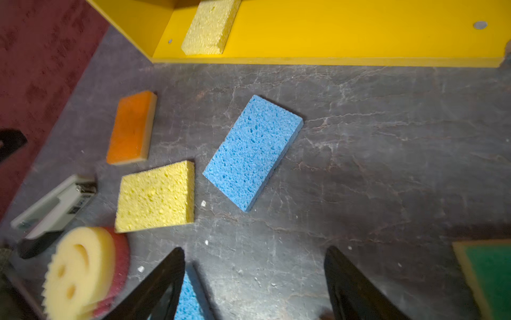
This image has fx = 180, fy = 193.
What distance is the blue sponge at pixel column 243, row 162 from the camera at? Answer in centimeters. Its depth is about 21.6 centimeters.
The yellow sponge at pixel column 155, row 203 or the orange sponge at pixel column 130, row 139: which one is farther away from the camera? My answer is the orange sponge.
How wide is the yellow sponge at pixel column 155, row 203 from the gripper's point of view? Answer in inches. About 3.0 inches, judging by the image.
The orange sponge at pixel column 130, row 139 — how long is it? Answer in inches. It comes to about 4.6 inches.
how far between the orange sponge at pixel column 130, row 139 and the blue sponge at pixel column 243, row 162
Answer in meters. ~0.202 meters
